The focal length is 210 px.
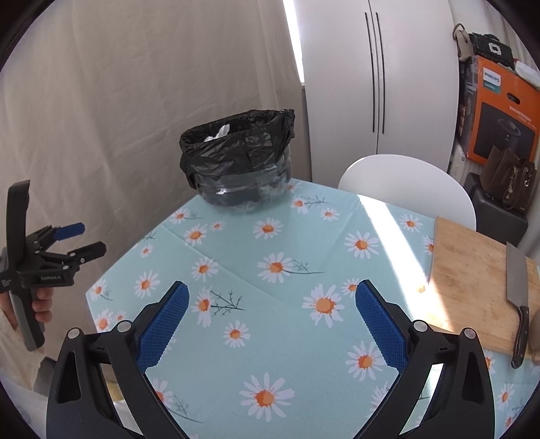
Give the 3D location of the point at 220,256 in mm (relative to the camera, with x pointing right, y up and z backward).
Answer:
(-90, -59, -377)

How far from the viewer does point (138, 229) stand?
0.634 metres

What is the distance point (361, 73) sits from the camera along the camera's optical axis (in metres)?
0.877

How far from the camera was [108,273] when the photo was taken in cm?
38.1

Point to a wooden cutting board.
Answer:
(472,280)

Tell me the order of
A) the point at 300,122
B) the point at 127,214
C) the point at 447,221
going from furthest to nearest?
1. the point at 300,122
2. the point at 127,214
3. the point at 447,221

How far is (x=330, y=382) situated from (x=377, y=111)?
1.303 m

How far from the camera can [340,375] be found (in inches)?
7.68

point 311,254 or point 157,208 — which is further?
point 157,208

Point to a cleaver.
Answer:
(518, 297)

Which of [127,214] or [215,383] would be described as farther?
[127,214]

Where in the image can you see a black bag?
[238,162]

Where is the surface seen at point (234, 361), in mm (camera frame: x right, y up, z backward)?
(-46, -180, -230)

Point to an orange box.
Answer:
(503, 114)

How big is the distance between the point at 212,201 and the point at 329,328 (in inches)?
13.62

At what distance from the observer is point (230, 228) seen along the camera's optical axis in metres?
0.432

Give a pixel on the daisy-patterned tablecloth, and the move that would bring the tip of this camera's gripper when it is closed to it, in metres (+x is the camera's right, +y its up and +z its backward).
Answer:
(270, 304), offset (0.000, -0.080, -0.161)

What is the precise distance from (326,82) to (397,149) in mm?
610

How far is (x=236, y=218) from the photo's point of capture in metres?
0.455

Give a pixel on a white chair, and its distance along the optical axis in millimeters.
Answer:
(408, 184), 427 millimeters

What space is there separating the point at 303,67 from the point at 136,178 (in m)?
1.194

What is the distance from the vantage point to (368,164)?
1.582ft

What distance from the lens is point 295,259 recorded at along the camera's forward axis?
347 millimetres
